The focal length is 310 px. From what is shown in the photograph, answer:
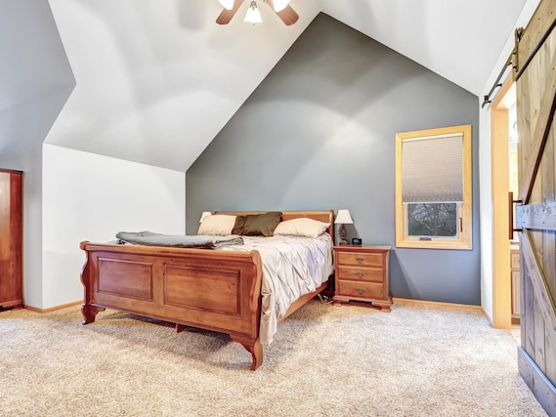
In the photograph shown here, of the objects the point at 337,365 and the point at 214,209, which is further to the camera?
the point at 214,209

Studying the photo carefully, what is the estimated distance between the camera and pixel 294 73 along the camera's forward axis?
4558 millimetres

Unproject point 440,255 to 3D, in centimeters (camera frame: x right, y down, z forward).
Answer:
(190, 55, 368)

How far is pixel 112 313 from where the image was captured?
10.8 ft

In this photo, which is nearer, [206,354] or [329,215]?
[206,354]

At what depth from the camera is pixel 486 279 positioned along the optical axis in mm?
3276

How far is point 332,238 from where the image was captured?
4.13 metres

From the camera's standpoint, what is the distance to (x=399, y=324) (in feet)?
9.91

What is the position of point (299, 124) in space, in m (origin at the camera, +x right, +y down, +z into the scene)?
(0.31, -1.21, 4.48)

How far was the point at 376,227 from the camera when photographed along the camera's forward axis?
3996 mm

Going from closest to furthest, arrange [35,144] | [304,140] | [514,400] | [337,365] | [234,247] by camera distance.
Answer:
[514,400] → [337,365] → [234,247] → [35,144] → [304,140]

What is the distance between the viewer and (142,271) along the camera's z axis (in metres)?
2.66

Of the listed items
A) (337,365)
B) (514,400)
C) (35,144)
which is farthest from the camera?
(35,144)

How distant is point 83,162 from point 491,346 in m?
4.65

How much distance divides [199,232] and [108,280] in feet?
5.67

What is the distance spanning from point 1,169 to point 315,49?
4200mm

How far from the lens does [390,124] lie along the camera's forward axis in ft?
12.9

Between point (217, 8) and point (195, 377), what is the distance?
3.60m

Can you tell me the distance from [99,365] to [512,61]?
3.53 m

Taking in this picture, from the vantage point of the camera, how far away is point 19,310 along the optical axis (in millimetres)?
3455

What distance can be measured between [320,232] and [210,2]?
112 inches

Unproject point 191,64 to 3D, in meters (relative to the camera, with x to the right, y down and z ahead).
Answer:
(-1.07, -1.76, 3.76)

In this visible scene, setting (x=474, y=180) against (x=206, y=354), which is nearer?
(x=206, y=354)
